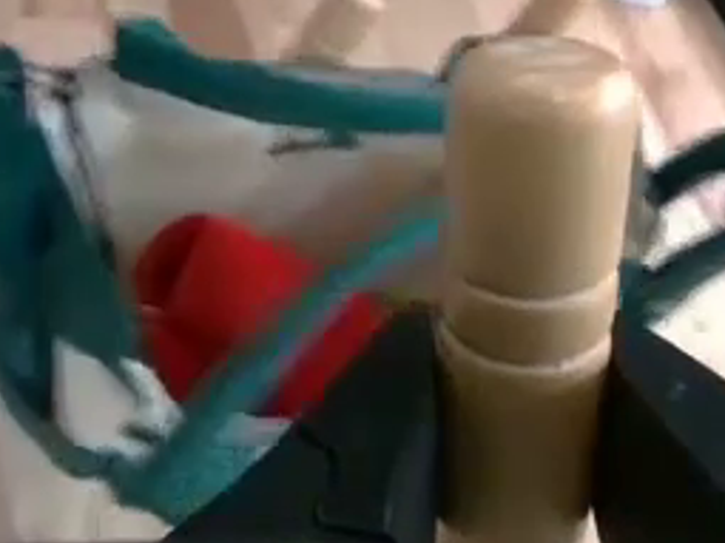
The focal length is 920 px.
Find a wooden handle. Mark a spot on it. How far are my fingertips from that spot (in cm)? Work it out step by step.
Where the fingertips would meet: at (522, 340), depth: about 10.9 cm
Wooden handle: at (544, 95), depth: about 7.7 cm
Ahead = object depth - fingertip depth = 7.7 - 10.9 = -3.2 cm
Right of the fingertips: about -0.1 cm
Down from the fingertips: about -2.6 cm
Distance = sqrt(ahead^2 + right^2 + down^2) = sqrt((-3.2)^2 + (-0.1)^2 + (-2.6)^2) = 4.1 cm
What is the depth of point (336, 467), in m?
0.067
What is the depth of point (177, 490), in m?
0.212
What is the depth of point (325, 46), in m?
0.282
